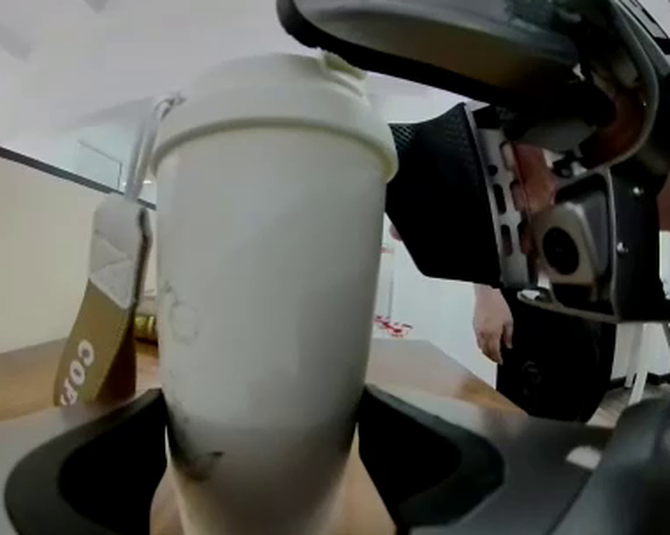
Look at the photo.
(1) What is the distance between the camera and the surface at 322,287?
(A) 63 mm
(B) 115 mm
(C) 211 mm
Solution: (A)
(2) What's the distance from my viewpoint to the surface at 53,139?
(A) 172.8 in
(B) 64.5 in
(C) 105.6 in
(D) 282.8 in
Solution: (B)
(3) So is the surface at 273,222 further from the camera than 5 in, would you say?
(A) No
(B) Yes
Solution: (A)
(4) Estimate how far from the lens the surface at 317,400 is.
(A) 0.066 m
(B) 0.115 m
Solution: (A)
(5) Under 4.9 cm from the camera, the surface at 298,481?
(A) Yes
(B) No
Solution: (B)
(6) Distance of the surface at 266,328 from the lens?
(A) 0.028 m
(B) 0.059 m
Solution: (B)
